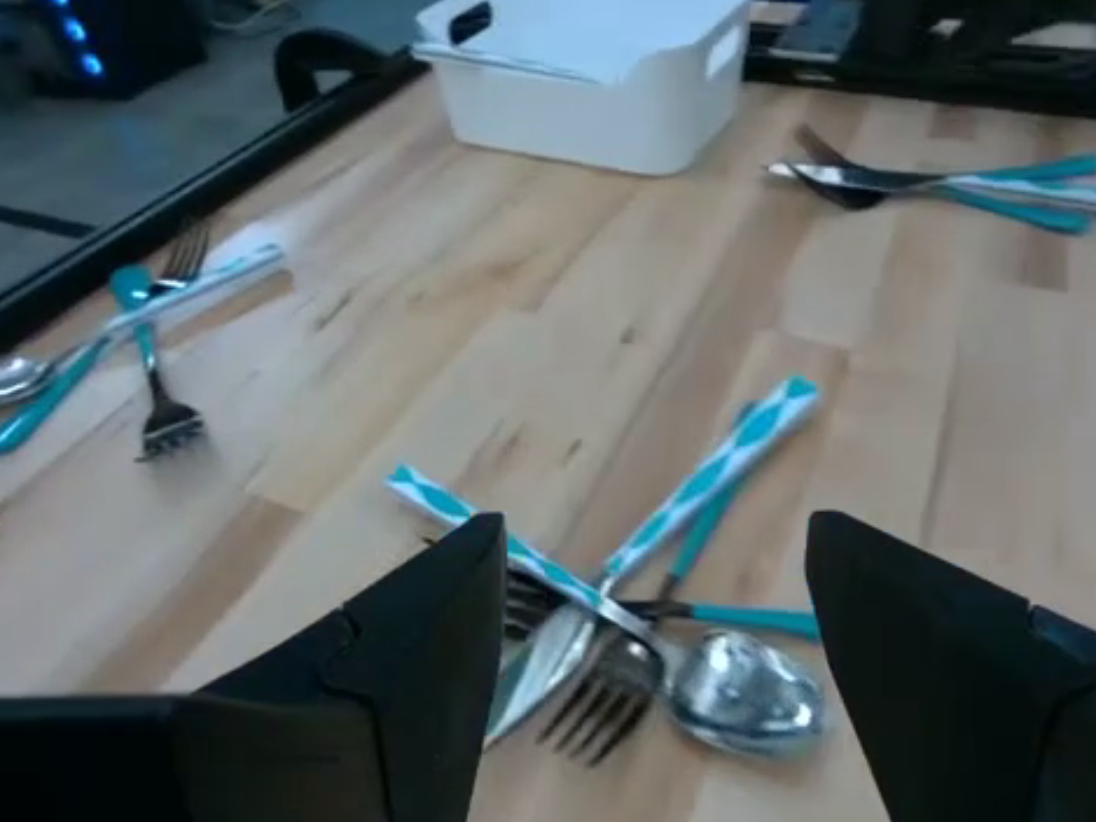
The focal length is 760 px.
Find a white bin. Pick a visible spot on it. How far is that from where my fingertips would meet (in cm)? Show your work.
Where the fingertips would meet: at (659, 548), depth ≈ 11.0 cm
White bin: at (594, 80), depth ≈ 45.0 cm
Forward = object depth - fingertip depth = 45.0 - 11.0 = 34.0 cm
Right of the fingertips ≈ -0.7 cm
Down from the fingertips ≈ -22.0 cm
Distance = √(forward² + right² + down²) = √(34.0² + (-0.7)² + (-22.0)²) = 40.5 cm
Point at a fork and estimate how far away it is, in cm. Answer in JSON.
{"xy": [174, 423], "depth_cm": 34.1}
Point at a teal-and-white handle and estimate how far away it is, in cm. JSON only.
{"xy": [777, 416], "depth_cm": 30.5}
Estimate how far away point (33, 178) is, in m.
2.57
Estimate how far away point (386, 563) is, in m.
0.28
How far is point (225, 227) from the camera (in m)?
0.47
